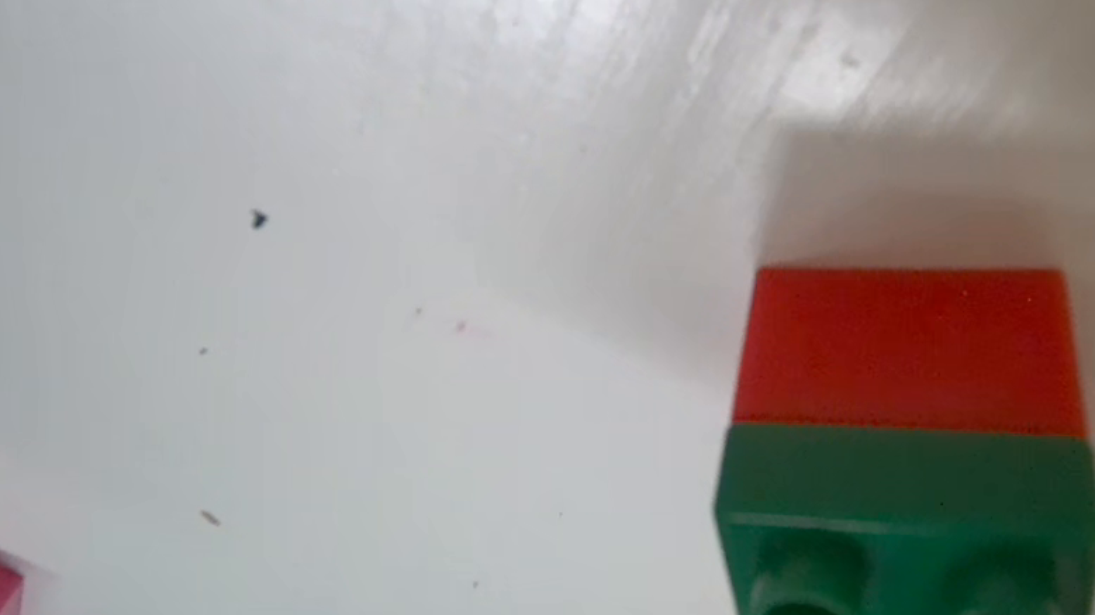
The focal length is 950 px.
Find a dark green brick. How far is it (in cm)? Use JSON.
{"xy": [912, 558], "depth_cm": 8.0}
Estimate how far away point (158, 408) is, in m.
0.141
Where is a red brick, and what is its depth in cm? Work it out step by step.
Position in the image: (912, 345)
Endpoints: (745, 340), (1075, 354)
Apparent size = √((1075 − 745)² + (354 − 340)²) = 330 px
Actual size ≈ 3.1 cm
Depth = focal length × actual size / apparent size = 950 × 3.1 / 330 = 8.9 cm
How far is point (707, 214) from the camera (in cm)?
10.1
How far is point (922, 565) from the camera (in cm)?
8.1
